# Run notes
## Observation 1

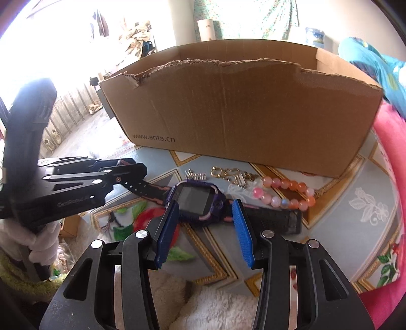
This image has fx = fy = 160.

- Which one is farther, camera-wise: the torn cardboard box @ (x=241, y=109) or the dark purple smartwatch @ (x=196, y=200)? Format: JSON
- {"estimate": "dark purple smartwatch"}
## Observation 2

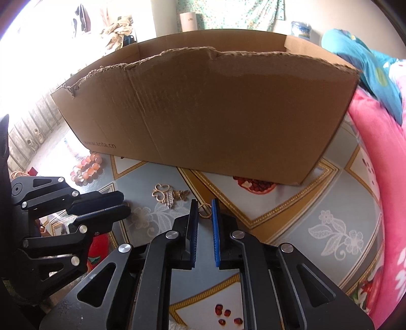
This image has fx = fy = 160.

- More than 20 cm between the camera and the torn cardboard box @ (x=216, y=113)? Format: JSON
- {"estimate": false}
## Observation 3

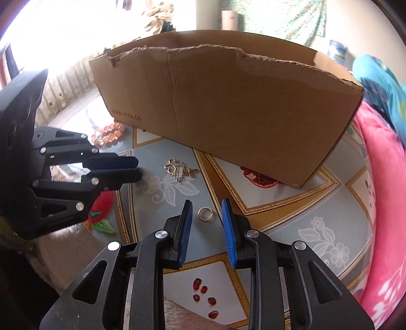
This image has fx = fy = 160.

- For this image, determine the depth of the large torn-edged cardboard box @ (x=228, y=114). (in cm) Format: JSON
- {"estimate_cm": 11.8}
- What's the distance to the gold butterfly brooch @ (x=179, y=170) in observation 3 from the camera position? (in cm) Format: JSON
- {"estimate_cm": 16.2}
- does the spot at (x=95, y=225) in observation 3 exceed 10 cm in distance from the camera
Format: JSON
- {"estimate": true}
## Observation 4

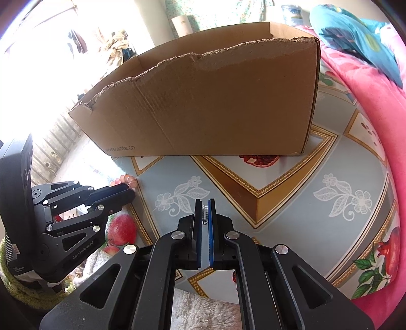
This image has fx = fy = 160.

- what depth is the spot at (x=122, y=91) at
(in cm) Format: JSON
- {"estimate_cm": 11.3}
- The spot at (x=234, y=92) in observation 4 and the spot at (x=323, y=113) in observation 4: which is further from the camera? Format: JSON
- {"estimate": "spot at (x=323, y=113) in observation 4"}
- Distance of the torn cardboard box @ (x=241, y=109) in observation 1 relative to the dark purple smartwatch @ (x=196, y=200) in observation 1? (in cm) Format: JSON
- {"estimate_cm": 8.1}
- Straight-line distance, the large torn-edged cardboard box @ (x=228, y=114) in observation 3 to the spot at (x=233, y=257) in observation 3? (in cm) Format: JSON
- {"estimate_cm": 10.0}
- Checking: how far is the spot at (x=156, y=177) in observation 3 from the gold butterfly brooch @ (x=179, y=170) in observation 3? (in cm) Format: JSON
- {"estimate_cm": 2.5}
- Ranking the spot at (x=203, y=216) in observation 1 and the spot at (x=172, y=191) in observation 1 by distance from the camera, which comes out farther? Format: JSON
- {"estimate": "spot at (x=172, y=191) in observation 1"}
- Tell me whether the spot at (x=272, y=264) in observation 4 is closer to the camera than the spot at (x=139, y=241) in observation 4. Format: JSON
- {"estimate": true}
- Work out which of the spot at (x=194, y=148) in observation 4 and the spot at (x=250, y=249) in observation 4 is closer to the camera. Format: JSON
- {"estimate": "spot at (x=250, y=249) in observation 4"}
